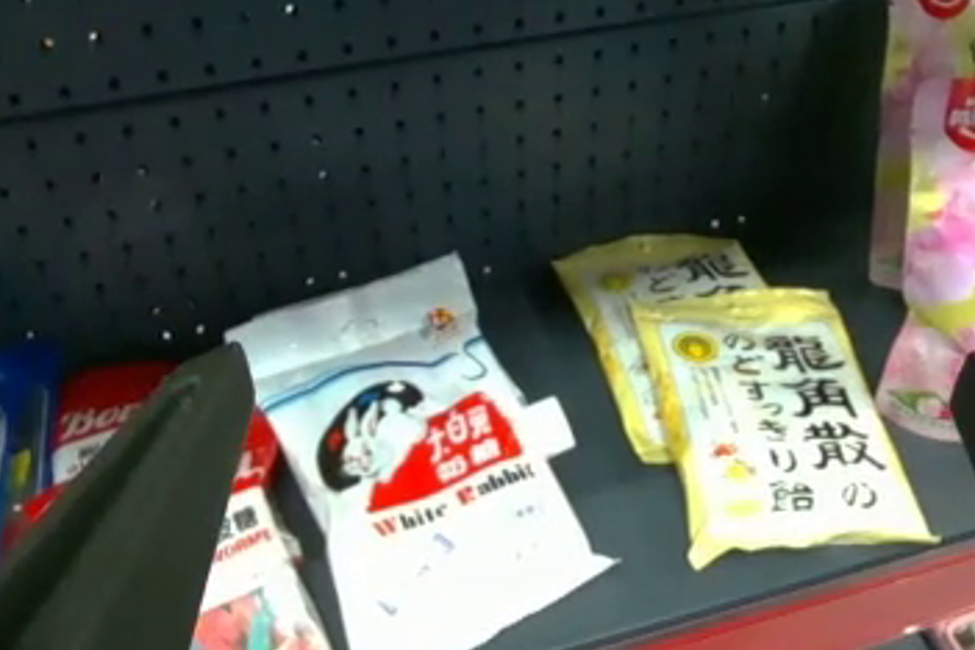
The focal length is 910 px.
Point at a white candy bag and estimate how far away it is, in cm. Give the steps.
Pixel: (390, 401)
Edges: (311, 510), (522, 405)
Apparent size = √((522 - 311)² + (510 - 405)²) = 236 px
Real size ≈ 12.3 cm
Depth = focal length · real size / apparent size = 910 · 12.3 / 236 = 47.4 cm
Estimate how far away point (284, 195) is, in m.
0.537
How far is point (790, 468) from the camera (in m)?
0.485
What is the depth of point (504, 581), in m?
0.448
